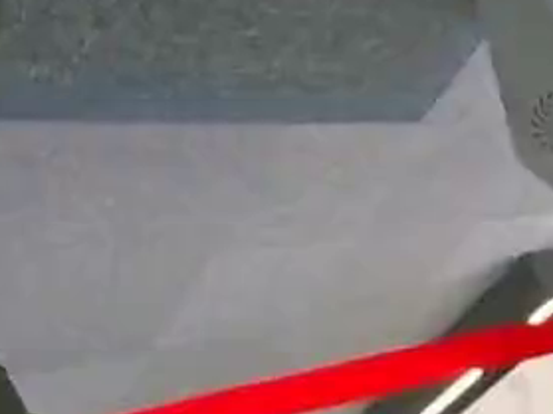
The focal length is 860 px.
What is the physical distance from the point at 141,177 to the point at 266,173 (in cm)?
30.3

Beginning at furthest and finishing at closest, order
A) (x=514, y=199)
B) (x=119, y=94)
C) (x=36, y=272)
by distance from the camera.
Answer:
(x=514, y=199)
(x=36, y=272)
(x=119, y=94)

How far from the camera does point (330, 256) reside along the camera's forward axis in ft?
8.65

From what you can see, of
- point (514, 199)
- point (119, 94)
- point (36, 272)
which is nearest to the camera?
point (119, 94)

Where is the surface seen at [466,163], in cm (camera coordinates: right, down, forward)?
(55.3, -13.1, 247.8)

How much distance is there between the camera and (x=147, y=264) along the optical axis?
7.449 ft

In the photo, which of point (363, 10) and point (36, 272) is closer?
point (363, 10)

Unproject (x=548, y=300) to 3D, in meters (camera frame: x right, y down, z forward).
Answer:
(1.072, 0.364, 3.281)

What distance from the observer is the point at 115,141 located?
1832 millimetres

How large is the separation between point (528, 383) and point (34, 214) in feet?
7.05

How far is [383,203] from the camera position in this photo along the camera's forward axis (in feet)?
8.15

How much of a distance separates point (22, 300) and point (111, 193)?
1.354 feet

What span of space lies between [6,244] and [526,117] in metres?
1.17

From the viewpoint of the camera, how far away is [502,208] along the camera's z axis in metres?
2.86

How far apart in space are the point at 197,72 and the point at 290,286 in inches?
43.32

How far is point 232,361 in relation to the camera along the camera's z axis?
118.90 inches

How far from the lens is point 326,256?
2629mm

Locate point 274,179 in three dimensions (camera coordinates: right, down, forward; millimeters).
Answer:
(6, -65, 2159)

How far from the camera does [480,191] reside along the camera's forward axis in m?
2.67

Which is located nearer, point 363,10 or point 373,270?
point 363,10

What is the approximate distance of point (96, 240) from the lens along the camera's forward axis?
209.9 cm

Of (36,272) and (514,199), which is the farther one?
(514,199)

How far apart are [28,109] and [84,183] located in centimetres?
27.2
